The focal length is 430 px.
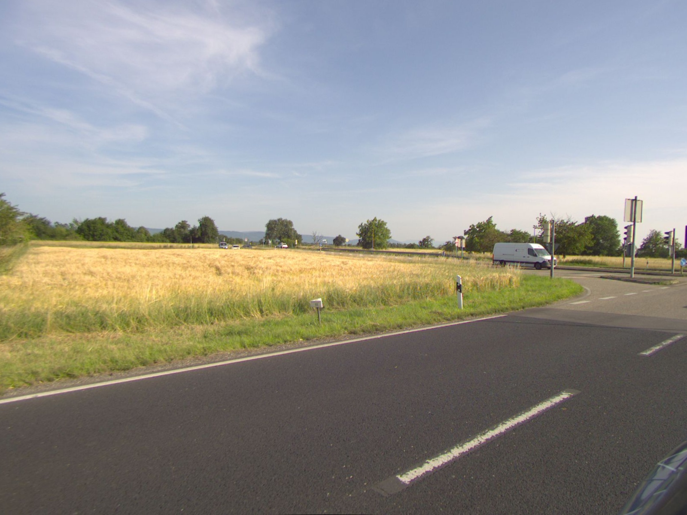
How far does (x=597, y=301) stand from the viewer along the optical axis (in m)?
14.5

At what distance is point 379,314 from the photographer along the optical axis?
1057cm

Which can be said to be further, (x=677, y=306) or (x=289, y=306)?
(x=677, y=306)

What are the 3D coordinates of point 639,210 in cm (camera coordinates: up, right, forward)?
(310, 2004, 2952)

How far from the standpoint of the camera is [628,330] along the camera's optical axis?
29.3ft

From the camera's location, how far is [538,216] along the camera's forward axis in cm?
7667

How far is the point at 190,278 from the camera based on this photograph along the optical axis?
17.2 metres

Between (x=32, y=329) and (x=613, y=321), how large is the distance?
12.1m

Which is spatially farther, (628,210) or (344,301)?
(628,210)

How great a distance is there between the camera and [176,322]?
29.6 ft

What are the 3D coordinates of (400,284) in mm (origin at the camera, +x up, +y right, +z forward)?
(-928, 2028, 15205)

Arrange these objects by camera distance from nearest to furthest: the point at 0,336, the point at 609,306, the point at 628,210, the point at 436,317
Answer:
the point at 0,336, the point at 436,317, the point at 609,306, the point at 628,210

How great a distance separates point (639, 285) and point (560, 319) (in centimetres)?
1637

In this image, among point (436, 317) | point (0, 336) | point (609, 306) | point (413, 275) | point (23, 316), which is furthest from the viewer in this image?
point (413, 275)

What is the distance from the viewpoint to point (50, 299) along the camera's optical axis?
9.44 metres

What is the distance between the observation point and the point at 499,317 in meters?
10.5

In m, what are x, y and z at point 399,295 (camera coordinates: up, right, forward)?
(-1.26, 1.90, 14.59)

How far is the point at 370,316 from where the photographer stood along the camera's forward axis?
983 cm

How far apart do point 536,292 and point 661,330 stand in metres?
7.04

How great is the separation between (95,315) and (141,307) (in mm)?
880

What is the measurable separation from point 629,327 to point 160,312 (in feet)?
32.9

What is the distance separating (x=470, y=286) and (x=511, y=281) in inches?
136

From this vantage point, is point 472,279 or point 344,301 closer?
point 344,301
